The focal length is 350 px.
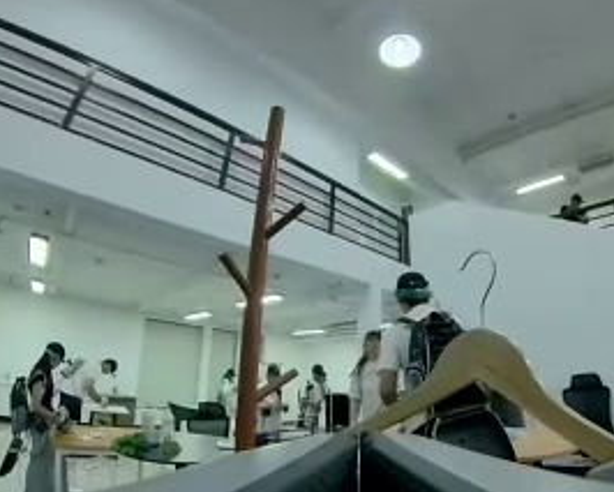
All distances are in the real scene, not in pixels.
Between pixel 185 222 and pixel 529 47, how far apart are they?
566.8 centimetres

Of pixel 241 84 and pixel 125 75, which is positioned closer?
pixel 125 75

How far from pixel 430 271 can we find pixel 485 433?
13.253ft

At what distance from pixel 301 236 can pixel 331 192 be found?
1.08m

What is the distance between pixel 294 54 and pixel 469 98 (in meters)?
3.19

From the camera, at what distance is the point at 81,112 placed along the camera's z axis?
9.727 feet

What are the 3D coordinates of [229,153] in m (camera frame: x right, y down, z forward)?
(-0.881, -1.042, 3.903)

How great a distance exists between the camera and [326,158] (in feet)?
17.40

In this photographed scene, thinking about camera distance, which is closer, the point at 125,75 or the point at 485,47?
the point at 125,75

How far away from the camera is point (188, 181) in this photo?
3.40 m

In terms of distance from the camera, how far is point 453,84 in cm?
542.1

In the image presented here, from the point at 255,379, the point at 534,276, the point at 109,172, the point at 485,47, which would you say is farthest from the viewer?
the point at 485,47

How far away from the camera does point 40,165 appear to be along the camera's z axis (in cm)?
251.8

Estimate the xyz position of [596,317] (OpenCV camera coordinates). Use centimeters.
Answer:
(321.8, 78.3, 304.3)

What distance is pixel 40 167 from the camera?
2.51 m

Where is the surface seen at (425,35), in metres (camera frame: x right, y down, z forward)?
(1.715, -3.240, 4.680)

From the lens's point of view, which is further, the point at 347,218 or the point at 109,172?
the point at 347,218

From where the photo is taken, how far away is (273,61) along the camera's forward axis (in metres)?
4.92

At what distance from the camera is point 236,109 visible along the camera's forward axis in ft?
14.07

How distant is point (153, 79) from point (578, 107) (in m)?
7.07

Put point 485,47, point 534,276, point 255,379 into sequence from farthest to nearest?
point 485,47
point 534,276
point 255,379

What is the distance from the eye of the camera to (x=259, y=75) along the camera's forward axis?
4.80m

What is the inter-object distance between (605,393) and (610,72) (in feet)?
18.18
